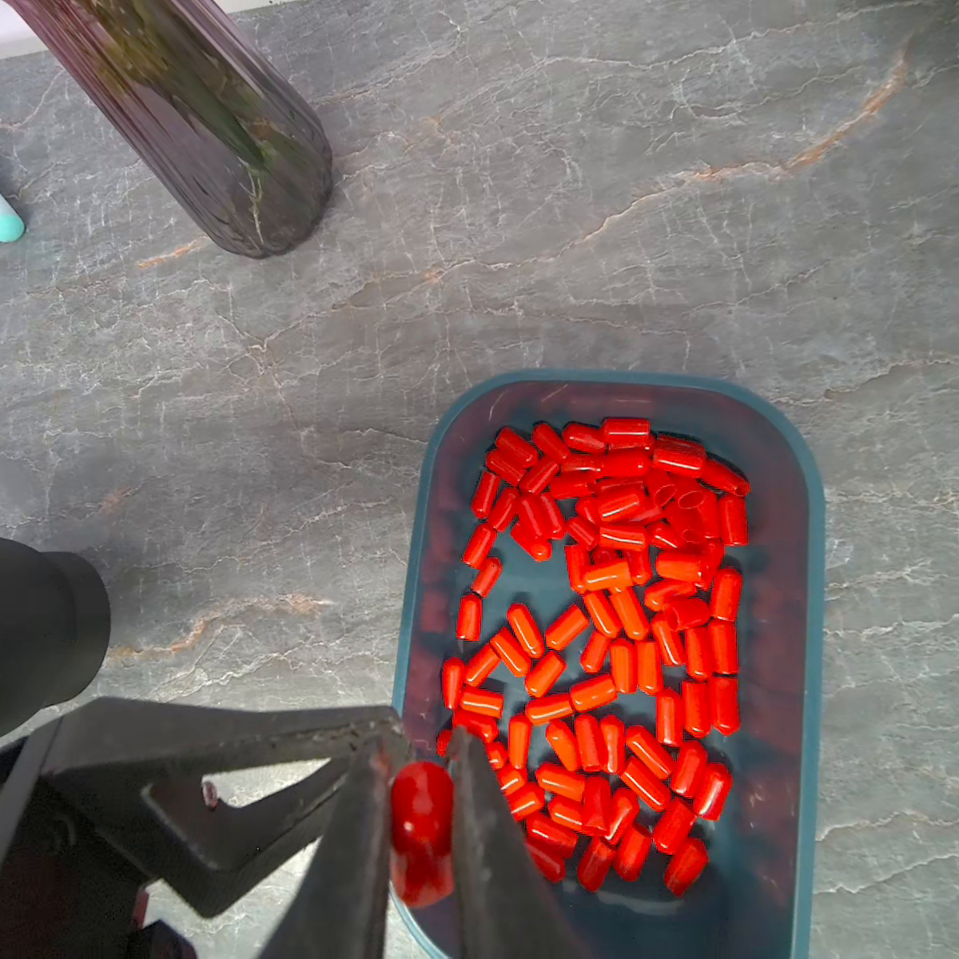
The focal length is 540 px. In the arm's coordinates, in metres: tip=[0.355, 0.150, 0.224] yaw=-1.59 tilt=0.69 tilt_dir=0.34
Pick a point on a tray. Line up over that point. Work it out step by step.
Tray: at (785, 664)
Spot straight below the gripper: (418, 773)
Offset right in the picture ≈ 0.108 m
Offset up in the picture ≈ -0.001 m
Picture right, in the arm's axes = (cos(yaw), sin(yaw)) = (cos(-1.59), sin(-1.59)) = (-0.019, -1.000)
Picture up, in the arm's axes = (-sin(yaw), cos(yaw)) = (1.000, -0.019)
Move = offset right · picture right + offset up · picture up = 0.108 · (-0.019, -1.000) + (-0.001) · (1.000, -0.019) = (-0.003, -0.108) m
Goal = tip + move = (0.355, 0.150) + (-0.003, -0.108) = (0.352, 0.042) m
Distance to move = √((-0.003)² + (-0.108)²) = 0.108 m
Lined up to begin with (within 0.02 m)? 0.108 ≥ 0.02, so no
